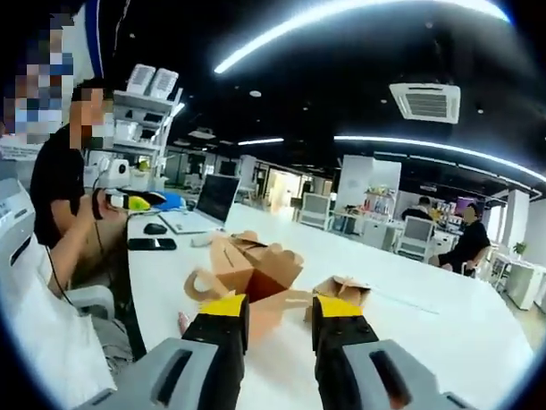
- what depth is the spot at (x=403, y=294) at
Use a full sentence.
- The z-distance from the camera to the spot at (x=403, y=294) is 446 mm.
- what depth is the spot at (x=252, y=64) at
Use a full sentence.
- The z-distance from the camera to the spot at (x=252, y=64) is 2181 mm.
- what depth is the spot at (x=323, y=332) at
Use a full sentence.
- The z-distance from the camera to the spot at (x=323, y=332) is 69 mm.
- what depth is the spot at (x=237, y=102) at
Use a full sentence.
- The z-distance from the camera to the spot at (x=237, y=102) is 3487 mm.
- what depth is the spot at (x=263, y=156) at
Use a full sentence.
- The z-distance from the camera to the spot at (x=263, y=156) is 5570 mm.
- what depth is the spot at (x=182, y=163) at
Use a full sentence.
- The z-distance from the camera to the spot at (x=182, y=163) is 5517 mm.
